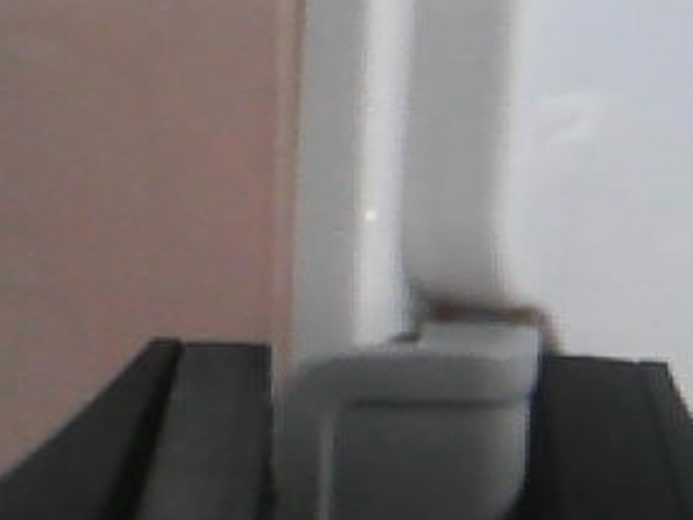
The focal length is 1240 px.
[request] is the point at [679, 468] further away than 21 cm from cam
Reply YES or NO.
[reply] NO
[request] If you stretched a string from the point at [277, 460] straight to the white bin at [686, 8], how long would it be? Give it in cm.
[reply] 7 cm
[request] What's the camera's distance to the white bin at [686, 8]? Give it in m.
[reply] 0.13 m
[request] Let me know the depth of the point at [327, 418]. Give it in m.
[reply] 0.10 m
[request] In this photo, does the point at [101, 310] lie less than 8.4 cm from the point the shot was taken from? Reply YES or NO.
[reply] NO
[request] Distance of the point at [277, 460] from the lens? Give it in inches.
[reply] 4 in
